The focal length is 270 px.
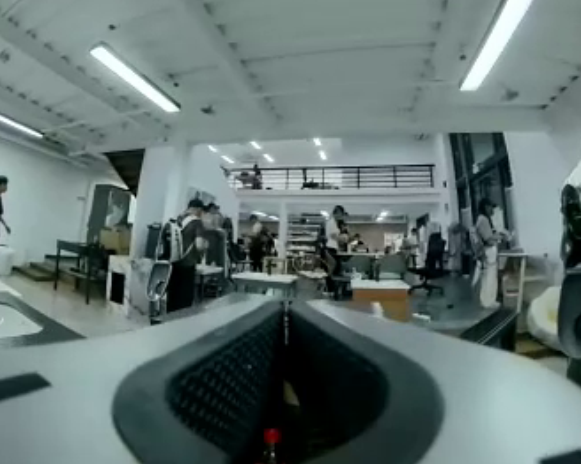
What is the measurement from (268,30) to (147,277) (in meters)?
3.540

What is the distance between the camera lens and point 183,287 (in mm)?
3197

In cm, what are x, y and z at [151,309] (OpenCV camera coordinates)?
(-190.1, 112.9, 355.6)

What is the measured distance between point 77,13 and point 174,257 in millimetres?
2720

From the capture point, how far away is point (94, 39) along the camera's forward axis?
1.838 m

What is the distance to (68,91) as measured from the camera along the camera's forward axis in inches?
107.47

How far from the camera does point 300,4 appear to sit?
154.3cm

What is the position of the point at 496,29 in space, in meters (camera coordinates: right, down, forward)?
(1.394, -1.250, 1.170)

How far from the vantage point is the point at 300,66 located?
233.8 centimetres

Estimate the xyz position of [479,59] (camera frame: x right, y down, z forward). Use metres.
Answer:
(1.460, -1.230, 1.499)

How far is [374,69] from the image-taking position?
7.565 feet

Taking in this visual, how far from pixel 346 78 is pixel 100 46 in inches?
94.79

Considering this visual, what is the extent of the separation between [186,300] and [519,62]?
455.6 cm

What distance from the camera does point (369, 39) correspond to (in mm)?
1883

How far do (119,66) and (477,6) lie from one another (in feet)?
10.089

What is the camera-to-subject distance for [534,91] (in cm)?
225.0

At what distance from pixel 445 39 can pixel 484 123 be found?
5.517ft

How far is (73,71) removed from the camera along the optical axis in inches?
87.75
